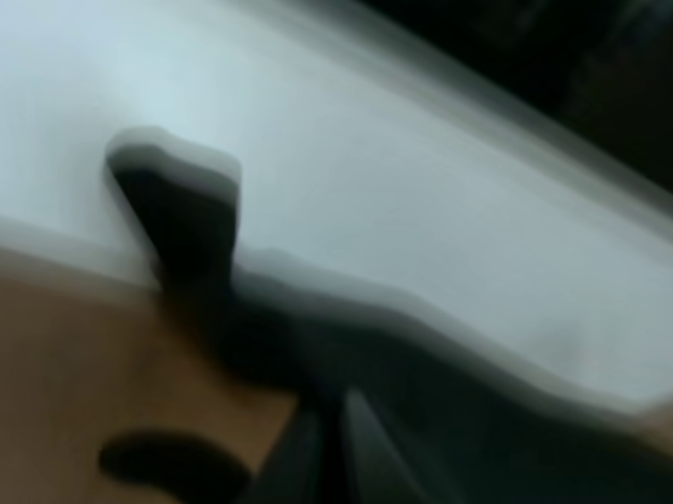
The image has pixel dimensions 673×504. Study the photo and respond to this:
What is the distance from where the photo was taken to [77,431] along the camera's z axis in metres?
0.45

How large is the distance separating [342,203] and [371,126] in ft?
0.31

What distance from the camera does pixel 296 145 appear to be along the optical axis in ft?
1.40

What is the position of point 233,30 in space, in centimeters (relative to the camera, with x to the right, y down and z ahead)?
(-7.9, -16.9, 34.9)

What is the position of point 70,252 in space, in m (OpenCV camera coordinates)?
(-0.306, 0.001, 0.522)

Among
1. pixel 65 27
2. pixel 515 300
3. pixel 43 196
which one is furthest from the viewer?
pixel 515 300

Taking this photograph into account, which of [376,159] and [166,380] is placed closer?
[376,159]

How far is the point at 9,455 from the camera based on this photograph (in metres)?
0.41

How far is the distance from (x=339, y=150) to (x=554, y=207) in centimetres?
25.1

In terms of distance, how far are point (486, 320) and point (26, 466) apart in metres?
0.57

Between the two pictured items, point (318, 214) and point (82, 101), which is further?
point (318, 214)

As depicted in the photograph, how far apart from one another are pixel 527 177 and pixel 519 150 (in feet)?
0.10

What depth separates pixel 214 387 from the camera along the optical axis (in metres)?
0.55

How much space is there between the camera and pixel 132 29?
0.34 metres

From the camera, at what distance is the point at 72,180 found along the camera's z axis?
44.5 centimetres

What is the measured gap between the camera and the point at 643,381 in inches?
33.56

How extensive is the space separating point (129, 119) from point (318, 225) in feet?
0.69

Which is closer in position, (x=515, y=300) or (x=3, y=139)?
(x=3, y=139)

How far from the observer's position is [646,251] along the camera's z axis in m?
0.57

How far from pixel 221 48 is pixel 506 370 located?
677mm

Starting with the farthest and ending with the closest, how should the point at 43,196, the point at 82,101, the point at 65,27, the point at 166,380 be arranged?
the point at 166,380
the point at 43,196
the point at 82,101
the point at 65,27

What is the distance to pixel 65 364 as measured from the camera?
47.5 cm

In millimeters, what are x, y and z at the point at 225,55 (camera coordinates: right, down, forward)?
(-88, -156, 364)
